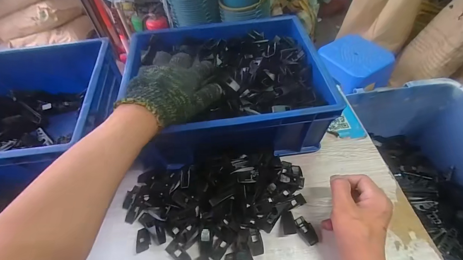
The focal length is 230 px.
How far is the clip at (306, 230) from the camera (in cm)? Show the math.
Opposite edges: (297, 218), (314, 244)
Real size ≈ 4.8 cm
Size in pixels = √((314 - 297)² + (244 - 218)²) = 31 px
Depth = focal length × real size / size in pixels = 230 × 4.8 / 31 = 35.6 cm
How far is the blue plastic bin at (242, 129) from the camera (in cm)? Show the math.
Opposite edges: (117, 97), (327, 74)
Real size ≈ 40.3 cm
Size in pixels = √((327 - 117)² + (97 - 74)²) = 211 px
Depth = focal length × real size / size in pixels = 230 × 40.3 / 211 = 43.9 cm
